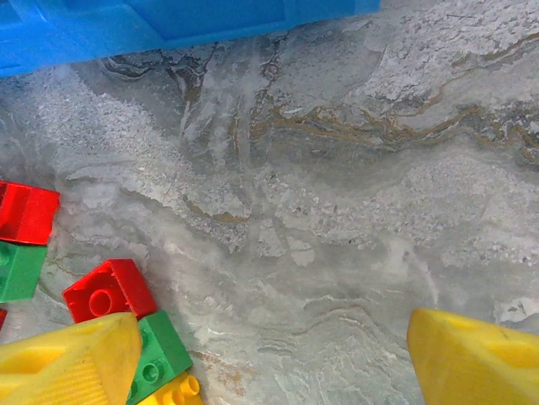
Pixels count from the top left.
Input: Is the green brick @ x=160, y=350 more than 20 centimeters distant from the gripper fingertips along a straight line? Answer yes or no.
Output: no
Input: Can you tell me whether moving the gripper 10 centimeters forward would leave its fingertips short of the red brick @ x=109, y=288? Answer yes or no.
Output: no
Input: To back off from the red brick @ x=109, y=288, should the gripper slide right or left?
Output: right
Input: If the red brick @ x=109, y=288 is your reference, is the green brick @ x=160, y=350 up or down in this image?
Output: down
